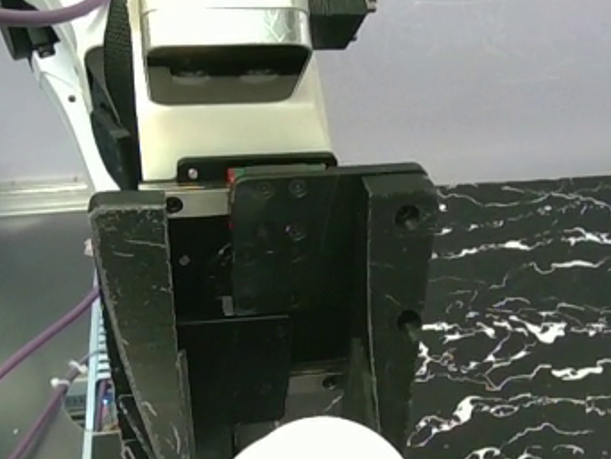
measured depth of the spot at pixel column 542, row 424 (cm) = 60.6
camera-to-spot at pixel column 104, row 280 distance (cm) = 19.6
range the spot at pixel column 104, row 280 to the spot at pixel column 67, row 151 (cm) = 59.2
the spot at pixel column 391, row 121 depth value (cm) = 82.6
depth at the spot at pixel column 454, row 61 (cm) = 78.5
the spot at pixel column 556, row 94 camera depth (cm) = 83.3
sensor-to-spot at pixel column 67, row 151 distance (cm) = 74.7
